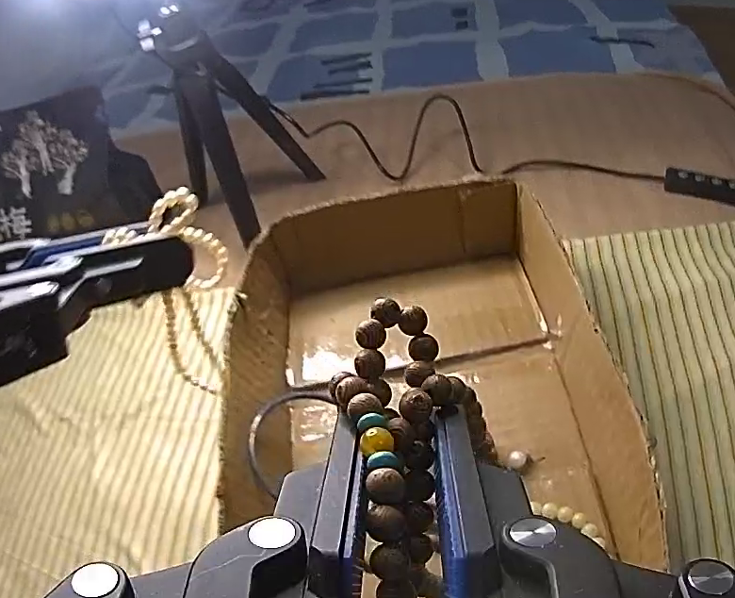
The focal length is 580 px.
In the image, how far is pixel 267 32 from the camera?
79.9 cm

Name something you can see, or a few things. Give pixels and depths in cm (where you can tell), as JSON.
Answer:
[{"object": "brown wooden bead string", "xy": [402, 342]}, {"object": "box", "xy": [249, 324], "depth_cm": 31.9}]

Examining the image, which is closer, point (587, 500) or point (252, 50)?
point (587, 500)

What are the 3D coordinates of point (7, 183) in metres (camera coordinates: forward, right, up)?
(0.437, -0.322, 0.098)

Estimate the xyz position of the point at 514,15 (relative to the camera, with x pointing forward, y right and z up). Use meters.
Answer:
(0.692, 0.194, 0.378)

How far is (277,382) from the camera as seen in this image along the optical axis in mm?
326

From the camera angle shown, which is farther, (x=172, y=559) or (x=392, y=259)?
(x=392, y=259)

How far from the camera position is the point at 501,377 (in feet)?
1.034

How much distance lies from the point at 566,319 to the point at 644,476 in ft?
0.338

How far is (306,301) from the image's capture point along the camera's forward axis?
1.246 feet

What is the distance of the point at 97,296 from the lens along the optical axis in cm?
14.1

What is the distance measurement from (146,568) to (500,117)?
0.454 m

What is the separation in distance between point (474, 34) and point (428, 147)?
28.3cm

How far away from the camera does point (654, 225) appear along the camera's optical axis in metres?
0.372

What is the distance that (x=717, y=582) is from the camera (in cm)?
5.9

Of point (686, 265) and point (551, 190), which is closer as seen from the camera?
point (686, 265)

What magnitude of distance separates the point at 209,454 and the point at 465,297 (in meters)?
0.182

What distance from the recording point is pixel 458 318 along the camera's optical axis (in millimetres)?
346
